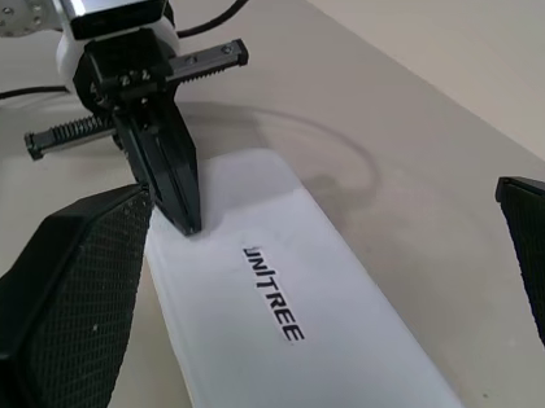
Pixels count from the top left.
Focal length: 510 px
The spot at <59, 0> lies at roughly 217 millimeters from the camera.
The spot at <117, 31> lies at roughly 236 millimeters from the camera.
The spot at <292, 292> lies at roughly 232 millimeters from the camera.
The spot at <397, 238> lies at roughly 282 millimeters from the camera.
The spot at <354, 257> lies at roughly 248 millimeters from the camera.
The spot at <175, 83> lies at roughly 259 millimeters from the camera.
